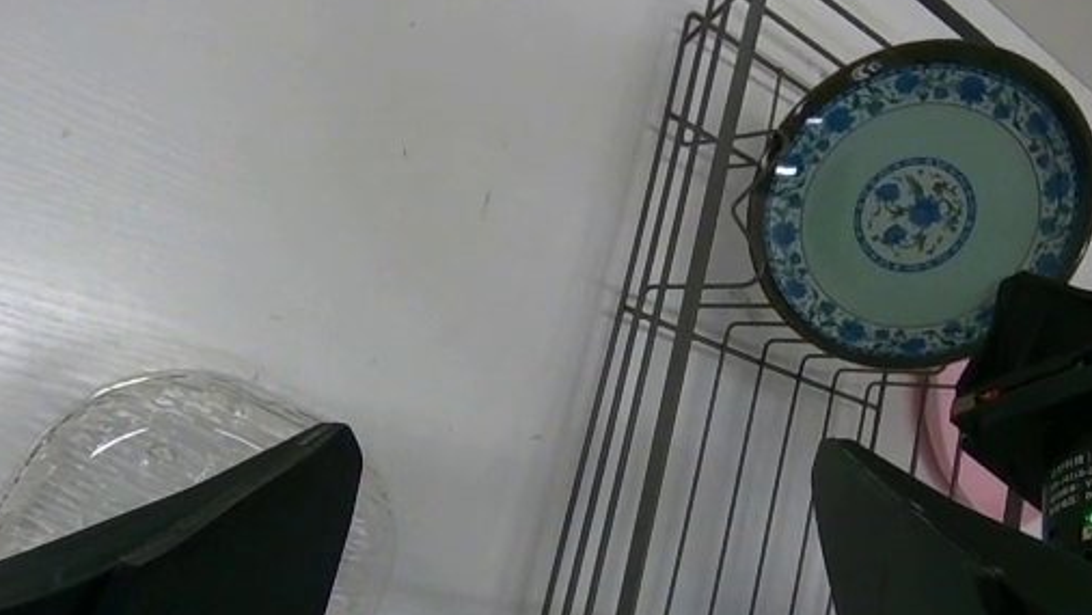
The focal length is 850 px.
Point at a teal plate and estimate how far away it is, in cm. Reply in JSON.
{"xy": [933, 173], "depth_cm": 38.8}
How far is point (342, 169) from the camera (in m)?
0.374
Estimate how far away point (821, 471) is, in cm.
14.6
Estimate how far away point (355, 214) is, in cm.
37.7
